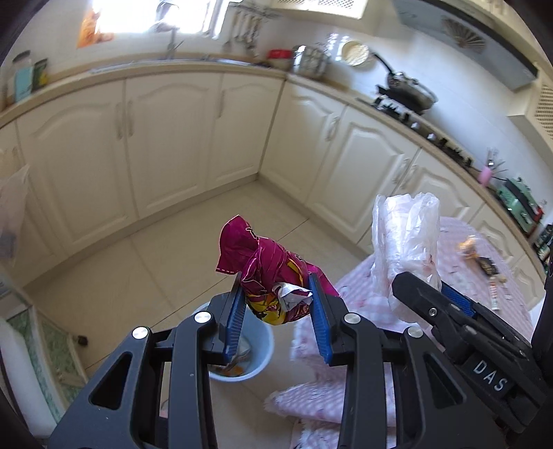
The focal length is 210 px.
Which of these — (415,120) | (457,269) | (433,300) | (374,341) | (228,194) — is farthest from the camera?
(228,194)

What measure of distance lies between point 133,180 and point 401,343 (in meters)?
0.977

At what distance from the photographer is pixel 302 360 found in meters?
0.431

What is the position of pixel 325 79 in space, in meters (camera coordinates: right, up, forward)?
(0.381, 1.120, 1.347)

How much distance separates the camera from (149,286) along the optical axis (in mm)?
773

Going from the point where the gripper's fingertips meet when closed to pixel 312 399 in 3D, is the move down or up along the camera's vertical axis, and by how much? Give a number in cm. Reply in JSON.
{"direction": "down", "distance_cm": 35.5}

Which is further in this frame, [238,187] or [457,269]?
[238,187]

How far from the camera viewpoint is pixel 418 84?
773mm

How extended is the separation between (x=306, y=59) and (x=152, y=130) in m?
1.112

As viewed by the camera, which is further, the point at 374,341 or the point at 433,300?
the point at 433,300

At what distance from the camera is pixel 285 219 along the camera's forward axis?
4.303ft

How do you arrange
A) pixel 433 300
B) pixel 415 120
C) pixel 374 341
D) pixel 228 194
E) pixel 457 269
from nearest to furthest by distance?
pixel 374 341 < pixel 433 300 < pixel 457 269 < pixel 415 120 < pixel 228 194

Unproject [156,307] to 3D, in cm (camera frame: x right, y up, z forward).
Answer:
(-48.5, -33.7, 72.2)

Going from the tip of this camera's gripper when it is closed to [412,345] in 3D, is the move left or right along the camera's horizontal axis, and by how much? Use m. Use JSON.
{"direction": "right", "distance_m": 0.048}

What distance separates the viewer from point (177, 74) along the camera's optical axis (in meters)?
0.585

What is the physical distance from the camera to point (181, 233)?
1018mm

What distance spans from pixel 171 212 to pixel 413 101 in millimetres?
1444

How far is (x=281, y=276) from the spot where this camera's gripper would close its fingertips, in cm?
2.8

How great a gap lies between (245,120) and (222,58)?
0.607 metres

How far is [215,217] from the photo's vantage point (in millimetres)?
1166

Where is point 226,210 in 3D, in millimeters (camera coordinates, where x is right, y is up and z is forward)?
(-292, 84, 1231)

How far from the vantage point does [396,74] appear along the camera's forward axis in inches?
29.64

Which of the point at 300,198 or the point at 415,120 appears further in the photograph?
the point at 300,198

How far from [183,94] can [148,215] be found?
605 mm

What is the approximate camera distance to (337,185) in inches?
44.02

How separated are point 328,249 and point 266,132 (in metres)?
0.804

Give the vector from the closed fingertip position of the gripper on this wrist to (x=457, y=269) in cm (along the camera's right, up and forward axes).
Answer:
(28.3, -3.6, 10.9)
